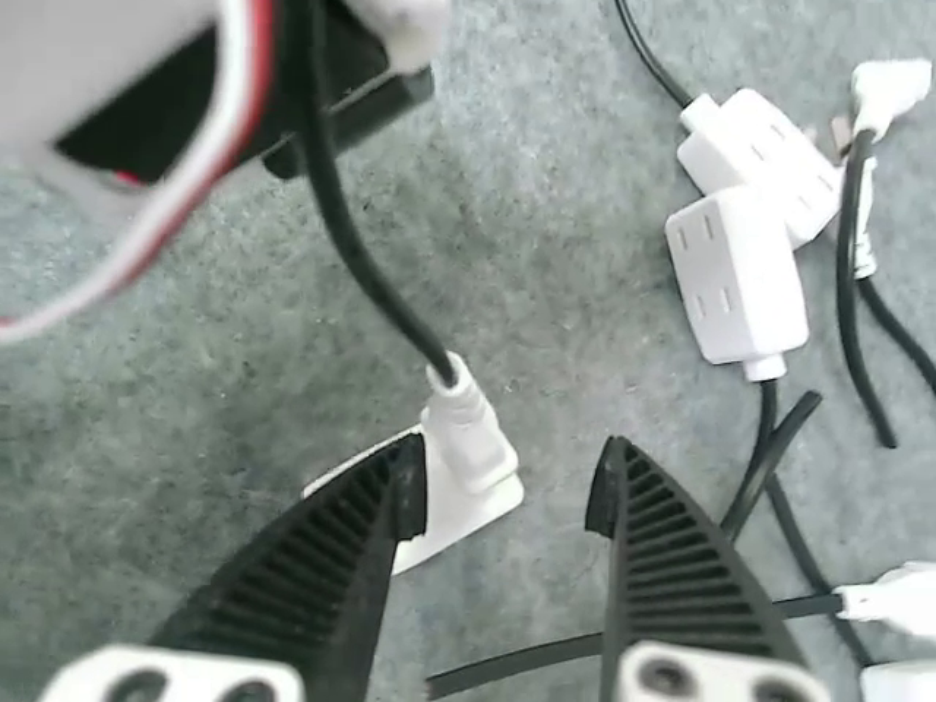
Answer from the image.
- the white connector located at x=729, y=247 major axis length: 2.2 in.
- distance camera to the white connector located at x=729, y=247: 7.4 in.
